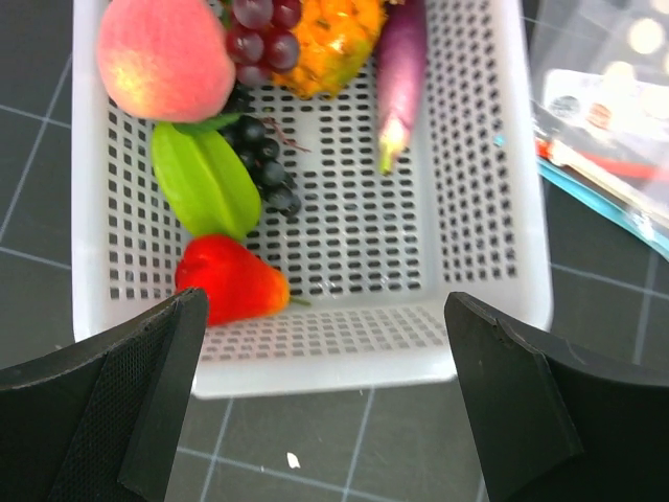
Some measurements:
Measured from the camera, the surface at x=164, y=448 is 113 millimeters away.
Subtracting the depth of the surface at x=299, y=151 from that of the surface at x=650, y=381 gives -266 millimeters.
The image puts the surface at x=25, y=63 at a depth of 332 millimeters.
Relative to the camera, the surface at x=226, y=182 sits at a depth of 272 millimeters.
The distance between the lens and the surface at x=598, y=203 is 349 millimeters.
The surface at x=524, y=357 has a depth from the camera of 91 millimeters.
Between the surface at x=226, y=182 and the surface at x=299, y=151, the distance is 82 millimeters.
